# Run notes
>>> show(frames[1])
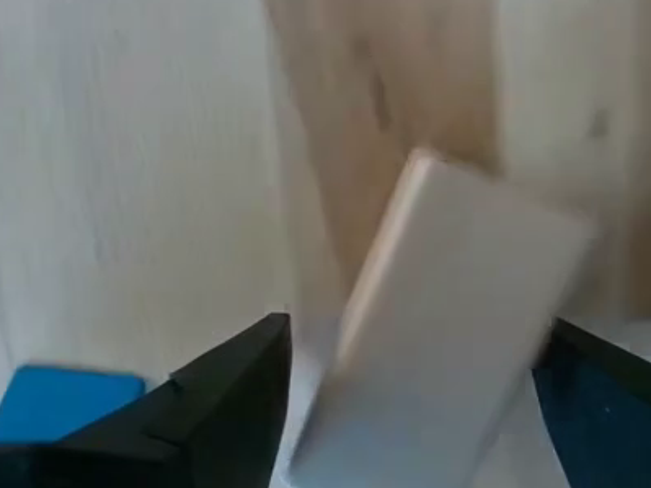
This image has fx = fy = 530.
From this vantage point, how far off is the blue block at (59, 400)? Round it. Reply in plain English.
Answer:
The blue block at (59, 400) sits about 0.12 metres away.
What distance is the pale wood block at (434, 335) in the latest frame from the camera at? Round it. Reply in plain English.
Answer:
Approximately 0.09 metres.
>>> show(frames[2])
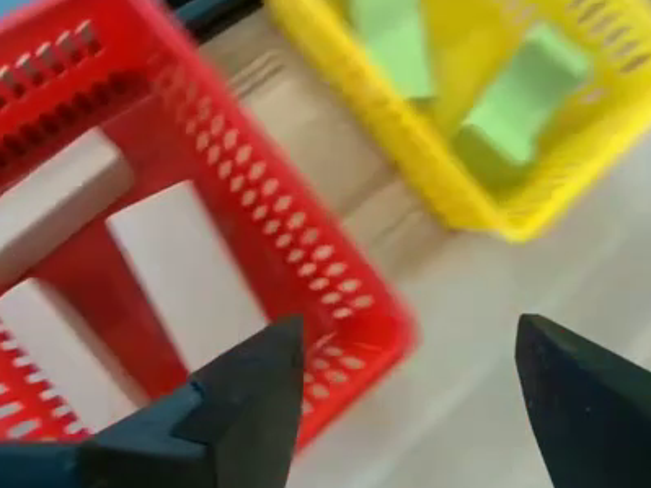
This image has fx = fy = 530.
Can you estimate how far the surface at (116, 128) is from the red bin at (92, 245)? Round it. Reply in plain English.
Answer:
Around 0.05 metres.
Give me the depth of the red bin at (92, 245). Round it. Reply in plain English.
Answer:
Somewhere near 0.21 metres.
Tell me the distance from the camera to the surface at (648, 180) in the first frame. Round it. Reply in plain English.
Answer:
0.10 metres or so.
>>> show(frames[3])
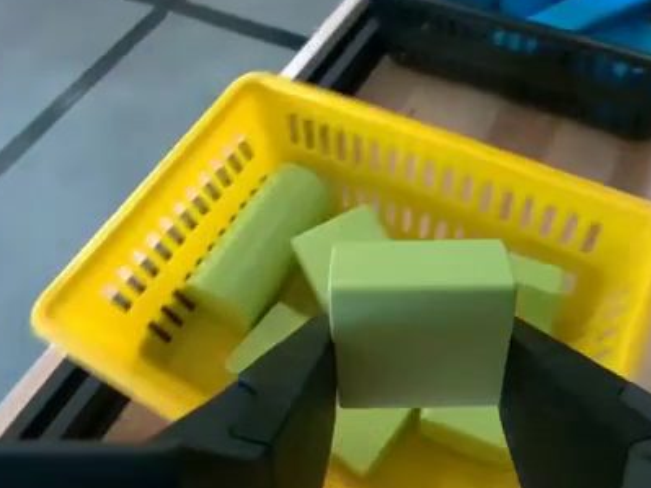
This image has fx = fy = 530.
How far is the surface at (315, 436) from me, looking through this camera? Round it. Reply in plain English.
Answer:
Close to 0.08 metres.
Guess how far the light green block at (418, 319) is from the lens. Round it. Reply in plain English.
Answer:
It's 0.09 metres away.
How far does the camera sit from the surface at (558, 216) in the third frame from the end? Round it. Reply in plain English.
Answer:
0.08 metres or so.
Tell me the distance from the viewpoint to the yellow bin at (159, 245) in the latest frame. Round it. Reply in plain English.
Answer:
I'd estimate 0.18 metres.
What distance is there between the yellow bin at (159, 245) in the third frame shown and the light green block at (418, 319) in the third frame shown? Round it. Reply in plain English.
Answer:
My estimate is 0.12 metres.
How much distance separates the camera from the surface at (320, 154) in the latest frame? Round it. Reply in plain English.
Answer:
Roughly 0.20 metres.
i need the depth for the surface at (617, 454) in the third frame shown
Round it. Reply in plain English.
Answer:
About 0.06 metres.
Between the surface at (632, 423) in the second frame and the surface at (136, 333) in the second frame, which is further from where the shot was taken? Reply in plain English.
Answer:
The surface at (136, 333) in the second frame sits farther back.
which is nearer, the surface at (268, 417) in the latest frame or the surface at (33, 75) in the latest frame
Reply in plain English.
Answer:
The surface at (268, 417) in the latest frame.
